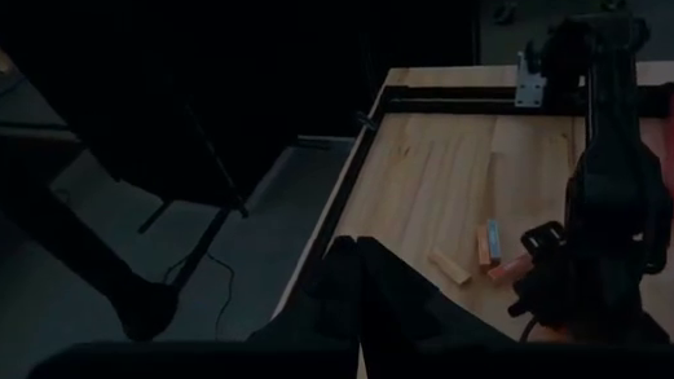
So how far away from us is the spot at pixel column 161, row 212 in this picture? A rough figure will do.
231 cm
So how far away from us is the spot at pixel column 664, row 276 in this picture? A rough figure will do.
60 cm
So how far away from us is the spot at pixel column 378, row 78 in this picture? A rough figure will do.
183 cm
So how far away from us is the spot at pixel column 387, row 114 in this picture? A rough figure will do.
100 cm
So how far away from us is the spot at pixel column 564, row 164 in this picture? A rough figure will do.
77 cm
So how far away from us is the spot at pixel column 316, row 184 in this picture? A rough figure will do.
218 cm
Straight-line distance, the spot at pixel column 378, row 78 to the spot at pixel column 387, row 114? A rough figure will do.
89 cm
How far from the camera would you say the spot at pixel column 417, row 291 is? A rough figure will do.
7 cm
